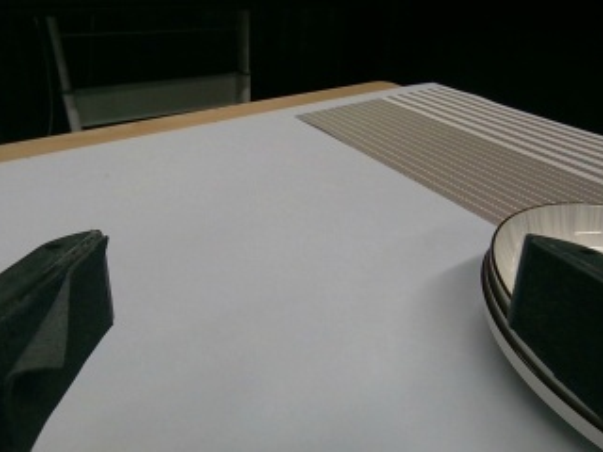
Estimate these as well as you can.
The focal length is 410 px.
The plate at (586, 230) is how far from the camera (inches)? Just the number. 11.0
How much depth separates point (374, 417) from point (313, 149) (inches)? Just the number. 9.6
What's the distance to point (223, 196) from the camera position (inches)? Just the number. 13.5
If I'm looking through this camera, how far away is point (36, 419) (inches)? Just the number. 2.4
